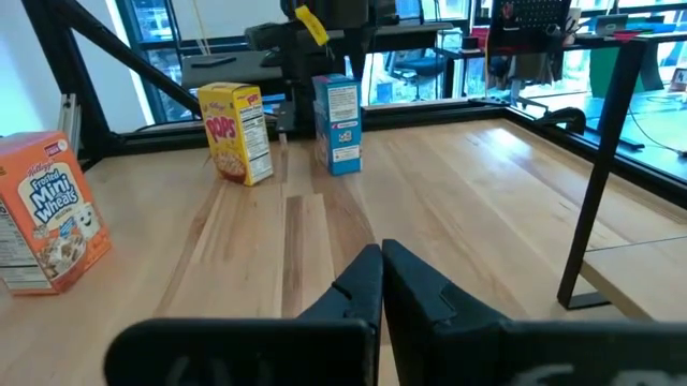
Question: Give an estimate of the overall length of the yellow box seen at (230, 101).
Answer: 12.8 centimetres

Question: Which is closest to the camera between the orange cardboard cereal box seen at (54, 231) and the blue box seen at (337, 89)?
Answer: the orange cardboard cereal box

